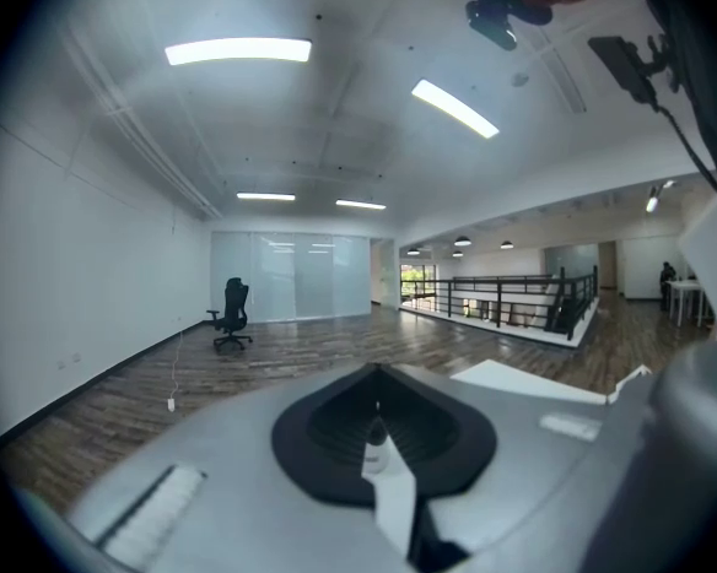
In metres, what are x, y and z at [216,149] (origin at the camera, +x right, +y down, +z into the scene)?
(-2.542, -2.360, 2.350)

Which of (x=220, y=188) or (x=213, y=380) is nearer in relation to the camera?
(x=213, y=380)

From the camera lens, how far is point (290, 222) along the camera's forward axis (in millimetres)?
4125

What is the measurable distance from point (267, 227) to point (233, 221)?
30.92 inches

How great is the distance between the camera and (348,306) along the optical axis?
15.397 feet

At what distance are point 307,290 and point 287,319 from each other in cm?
82.3

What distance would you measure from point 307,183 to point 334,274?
2238mm

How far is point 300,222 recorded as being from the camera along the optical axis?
13.811 ft

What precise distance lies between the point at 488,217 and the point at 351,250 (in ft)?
10.398

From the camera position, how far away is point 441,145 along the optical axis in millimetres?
2601

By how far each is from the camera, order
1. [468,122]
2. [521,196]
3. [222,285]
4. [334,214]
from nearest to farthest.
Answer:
[468,122] → [521,196] → [222,285] → [334,214]

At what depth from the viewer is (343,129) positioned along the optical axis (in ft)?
7.884

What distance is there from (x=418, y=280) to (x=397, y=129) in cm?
351.0

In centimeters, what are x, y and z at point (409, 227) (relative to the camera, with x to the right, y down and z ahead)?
(134.8, -157.0, 467.1)

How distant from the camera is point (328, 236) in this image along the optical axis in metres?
4.469

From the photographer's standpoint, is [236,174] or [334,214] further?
[334,214]

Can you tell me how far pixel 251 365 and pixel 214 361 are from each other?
1.751 ft

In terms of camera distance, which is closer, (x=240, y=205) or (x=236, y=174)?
(x=236, y=174)

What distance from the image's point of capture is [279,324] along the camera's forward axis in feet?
12.563

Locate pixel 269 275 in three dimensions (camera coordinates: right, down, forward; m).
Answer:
(-2.015, -0.236, 4.013)

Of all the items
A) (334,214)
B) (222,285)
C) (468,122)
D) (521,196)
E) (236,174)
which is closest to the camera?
(468,122)

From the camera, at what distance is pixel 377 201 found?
4.741 meters

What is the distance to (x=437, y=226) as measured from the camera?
12.504 ft
